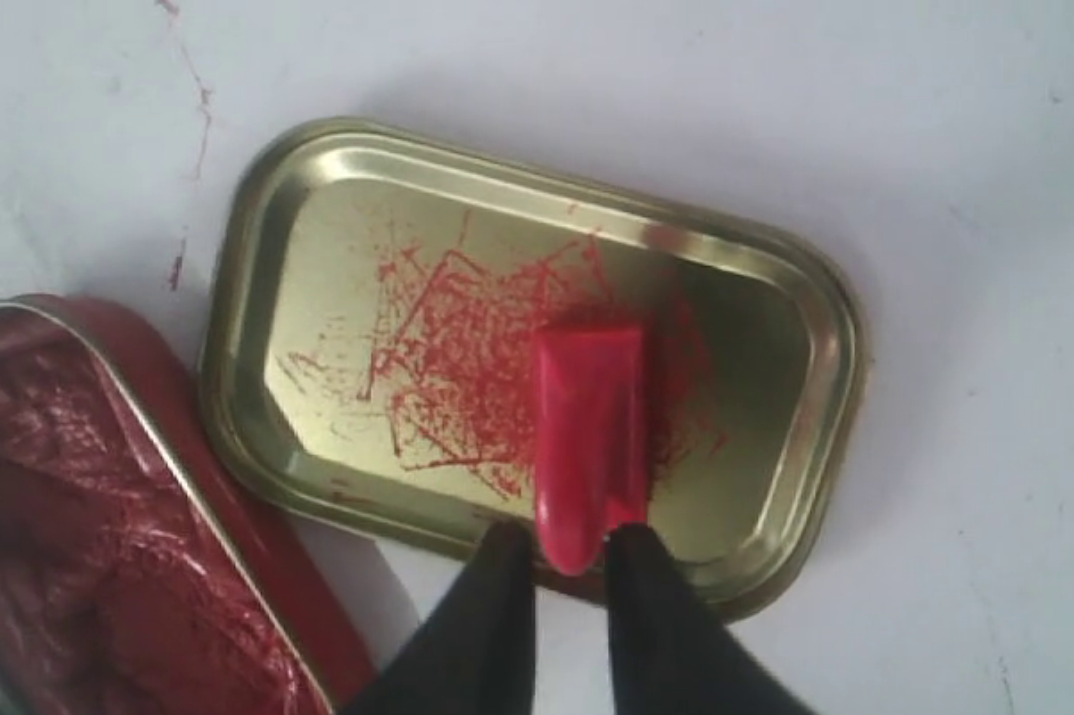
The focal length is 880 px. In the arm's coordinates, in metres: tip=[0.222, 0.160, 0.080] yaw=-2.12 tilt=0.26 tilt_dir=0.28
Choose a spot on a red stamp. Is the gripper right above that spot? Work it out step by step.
Red stamp: pixel (593, 428)
Spot straight below the gripper: (599, 554)
Gap right in the image ≈ -0.003 m
Gap up in the image ≈ 0.019 m
Image right, in the arm's axes = (cos(yaw), sin(yaw)) = (cos(-2.12), sin(-2.12)) = (-0.522, -0.853)
Image up, in the arm's axes = (-sin(yaw), cos(yaw)) = (0.853, -0.522)
Move = gap right × image right + gap up × image up = -0.003 × (-0.522, -0.853) + 0.019 × (0.853, -0.522) = (0.018, -0.007) m
Goal = tip + move = (0.222, 0.160) + (0.018, -0.007) = (0.240, 0.153) m
Distance to move = √(0.018² + (-0.007)²) = 0.019 m
Lined up (within 0.02 m)? 0.019 < 0.02, so yes
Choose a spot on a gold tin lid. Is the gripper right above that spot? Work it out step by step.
Gold tin lid: pixel (330, 248)
Spot straight below the gripper: (599, 554)
Gap right in the image ≈ -0.067 m
Gap up in the image ≈ 0.049 m
Image right, in the arm's axes = (cos(yaw), sin(yaw)) = (cos(-2.12), sin(-2.12)) = (-0.522, -0.853)
Image up, in the arm's axes = (-sin(yaw), cos(yaw)) = (0.853, -0.522)
Move = gap right × image right + gap up × image up = -0.067 × (-0.522, -0.853) + 0.049 × (0.853, -0.522) = (0.077, 0.032) m
Goal = tip + move = (0.222, 0.160) + (0.077, 0.032) = (0.299, 0.192) m
Distance to move = √(0.077² + 0.032²) = 0.083 m
Lined up (within 0.02 m)? 0.083 ≥ 0.02, so no
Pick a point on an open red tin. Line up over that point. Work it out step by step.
Open red tin: pixel (304, 599)
Spot straight below the gripper: (599, 554)
Gap right in the image ≈ -0.072 m
Gap up in the image ≈ -0.030 m
Image right, in the arm's axes = (cos(yaw), sin(yaw)) = (cos(-2.12), sin(-2.12)) = (-0.522, -0.853)
Image up, in the arm's axes = (-sin(yaw), cos(yaw)) = (0.853, -0.522)
Move = gap right × image right + gap up × image up = -0.072 × (-0.522, -0.853) + (-0.030) × (0.853, -0.522) = (0.012, 0.077) m
Goal = tip + move = (0.222, 0.160) + (0.012, 0.077) = (0.234, 0.237) m
Distance to move = √(0.012² + 0.077²) = 0.078 m
Lined up already (within 0.02 m)? 0.078 ≥ 0.02, so no
